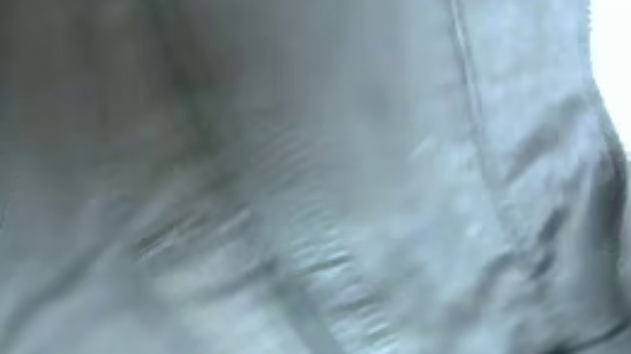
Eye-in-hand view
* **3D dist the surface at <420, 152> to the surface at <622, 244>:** 78 mm
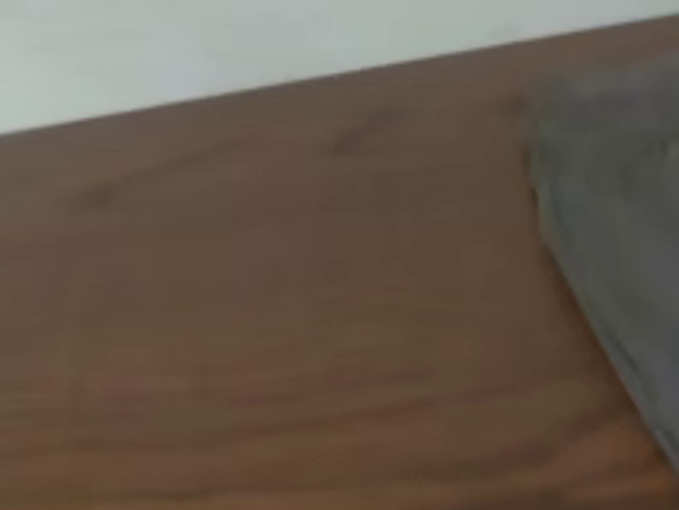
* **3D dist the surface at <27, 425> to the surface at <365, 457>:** 132 mm
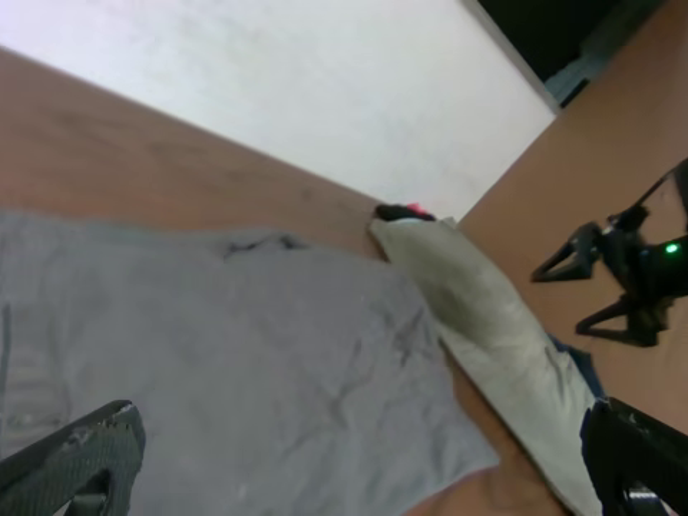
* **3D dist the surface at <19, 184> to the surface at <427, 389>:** 418 mm
